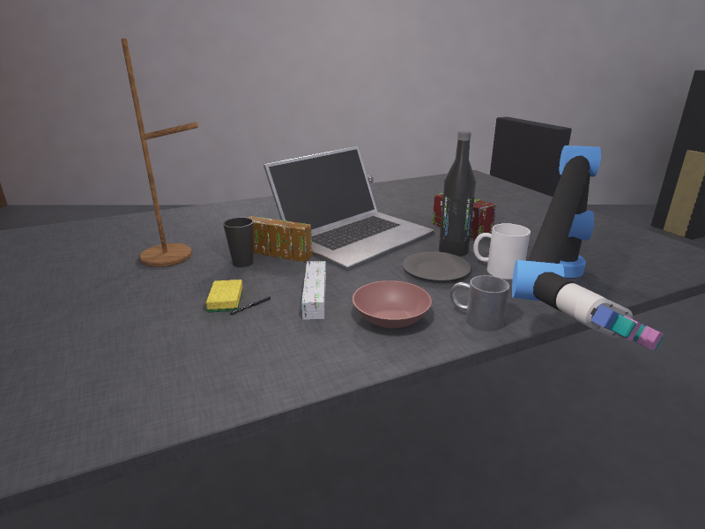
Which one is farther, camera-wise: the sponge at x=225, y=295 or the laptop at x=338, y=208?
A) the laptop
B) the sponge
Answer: A
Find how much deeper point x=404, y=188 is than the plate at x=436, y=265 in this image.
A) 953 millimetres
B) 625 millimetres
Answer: B
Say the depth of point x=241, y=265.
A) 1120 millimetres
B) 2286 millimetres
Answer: A
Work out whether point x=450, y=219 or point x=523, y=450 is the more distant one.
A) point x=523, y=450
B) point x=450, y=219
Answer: A
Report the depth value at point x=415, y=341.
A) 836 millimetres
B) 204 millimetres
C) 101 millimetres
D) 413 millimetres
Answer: A
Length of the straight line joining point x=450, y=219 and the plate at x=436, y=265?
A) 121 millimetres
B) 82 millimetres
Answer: A
